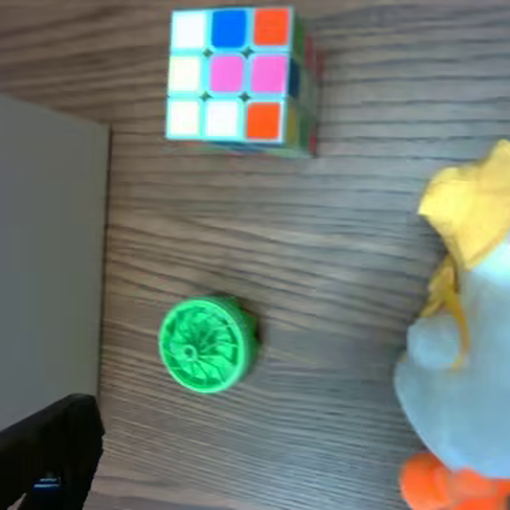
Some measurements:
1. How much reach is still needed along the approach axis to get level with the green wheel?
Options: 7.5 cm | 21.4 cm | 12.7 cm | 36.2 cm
12.7 cm
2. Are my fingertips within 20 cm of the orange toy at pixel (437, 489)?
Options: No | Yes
Yes
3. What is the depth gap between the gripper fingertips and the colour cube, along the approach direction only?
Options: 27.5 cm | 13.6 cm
13.6 cm
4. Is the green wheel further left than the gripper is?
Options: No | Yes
Yes
